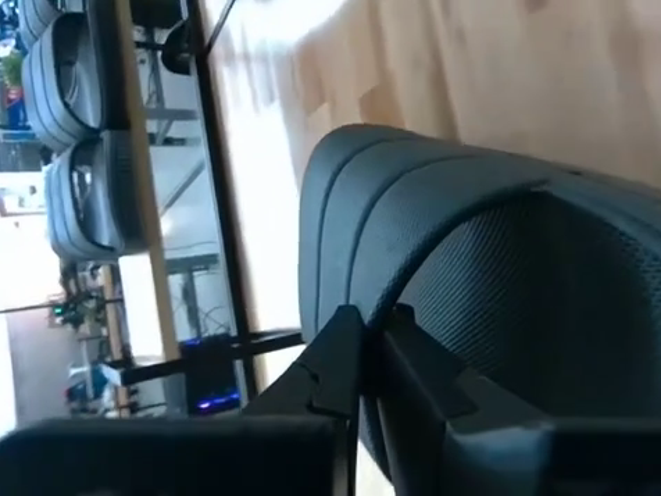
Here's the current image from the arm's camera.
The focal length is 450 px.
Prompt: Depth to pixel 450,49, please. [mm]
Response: 268 mm

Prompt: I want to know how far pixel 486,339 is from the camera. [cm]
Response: 12.9 cm

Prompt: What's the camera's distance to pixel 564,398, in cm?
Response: 11.9 cm

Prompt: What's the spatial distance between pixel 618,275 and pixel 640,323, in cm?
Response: 1.2 cm

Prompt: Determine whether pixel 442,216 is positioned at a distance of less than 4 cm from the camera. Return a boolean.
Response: false

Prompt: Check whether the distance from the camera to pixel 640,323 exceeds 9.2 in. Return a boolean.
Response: false

